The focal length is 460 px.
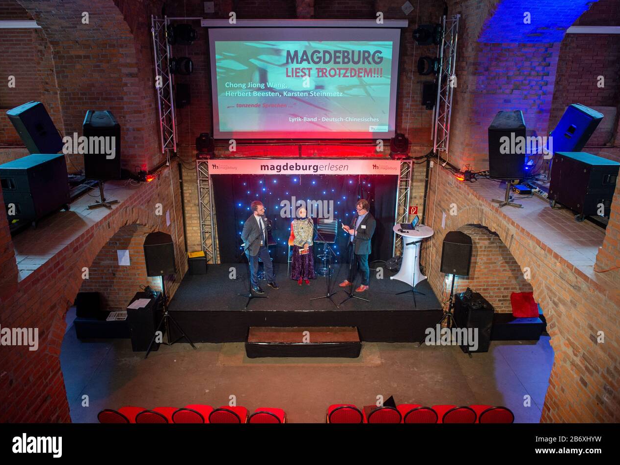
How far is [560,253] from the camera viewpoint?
473 cm

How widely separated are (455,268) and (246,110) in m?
4.89

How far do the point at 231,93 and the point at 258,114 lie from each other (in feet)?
2.08

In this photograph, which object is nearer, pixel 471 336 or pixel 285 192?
pixel 471 336

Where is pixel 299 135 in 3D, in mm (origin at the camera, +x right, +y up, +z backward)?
(-205, 1928, -9181)

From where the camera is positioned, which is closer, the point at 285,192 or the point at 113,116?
the point at 113,116

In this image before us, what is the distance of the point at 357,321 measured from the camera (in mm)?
8059

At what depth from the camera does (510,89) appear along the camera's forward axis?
7.38 meters

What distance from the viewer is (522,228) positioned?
5.50m

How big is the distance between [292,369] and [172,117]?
16.5 feet

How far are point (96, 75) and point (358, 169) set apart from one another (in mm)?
4810

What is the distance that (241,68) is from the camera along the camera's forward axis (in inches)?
344

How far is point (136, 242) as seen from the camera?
26.3 ft

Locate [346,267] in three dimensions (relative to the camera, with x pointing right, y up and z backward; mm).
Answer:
(760, -720, -9559)

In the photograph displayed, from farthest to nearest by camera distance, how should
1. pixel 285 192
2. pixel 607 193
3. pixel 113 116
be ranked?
pixel 285 192 → pixel 113 116 → pixel 607 193

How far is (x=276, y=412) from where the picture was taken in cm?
542

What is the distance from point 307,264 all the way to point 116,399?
3999 millimetres

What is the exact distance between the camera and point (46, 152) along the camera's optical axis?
619 centimetres

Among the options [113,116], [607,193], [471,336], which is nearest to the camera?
[607,193]

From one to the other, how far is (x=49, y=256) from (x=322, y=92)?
5919mm

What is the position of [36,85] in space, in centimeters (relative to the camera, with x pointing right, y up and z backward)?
(-541, 291, -911)

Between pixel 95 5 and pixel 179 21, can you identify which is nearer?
pixel 95 5

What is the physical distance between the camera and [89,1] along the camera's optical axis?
6.12 meters
